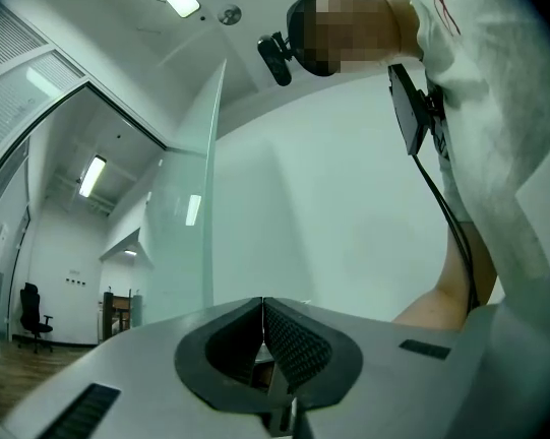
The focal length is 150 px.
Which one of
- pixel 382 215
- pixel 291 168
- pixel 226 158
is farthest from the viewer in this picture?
pixel 226 158

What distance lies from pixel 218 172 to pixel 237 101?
1.638 metres

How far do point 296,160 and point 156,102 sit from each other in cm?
138.6

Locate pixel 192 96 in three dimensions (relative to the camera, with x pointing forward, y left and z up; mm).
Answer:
(1595, 1083, 1705)

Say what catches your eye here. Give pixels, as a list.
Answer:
- door [185,231]
- office chair [35,316]

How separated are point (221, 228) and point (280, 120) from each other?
0.931 m

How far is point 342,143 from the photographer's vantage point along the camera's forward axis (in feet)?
2.528

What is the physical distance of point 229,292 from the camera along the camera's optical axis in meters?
0.676

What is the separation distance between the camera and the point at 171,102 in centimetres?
115.9

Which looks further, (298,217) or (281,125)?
(281,125)

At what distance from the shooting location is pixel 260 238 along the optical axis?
74.1 centimetres

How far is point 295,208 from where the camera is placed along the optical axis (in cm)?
74.1

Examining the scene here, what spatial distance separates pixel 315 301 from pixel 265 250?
1.018ft

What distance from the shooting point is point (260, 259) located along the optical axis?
2.282 feet

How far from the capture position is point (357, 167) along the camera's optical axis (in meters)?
0.697

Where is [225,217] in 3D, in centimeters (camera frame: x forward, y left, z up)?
(87.2, 29.3, 1.0)

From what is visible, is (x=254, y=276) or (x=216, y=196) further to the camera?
(x=216, y=196)

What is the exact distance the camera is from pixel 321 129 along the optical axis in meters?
0.873
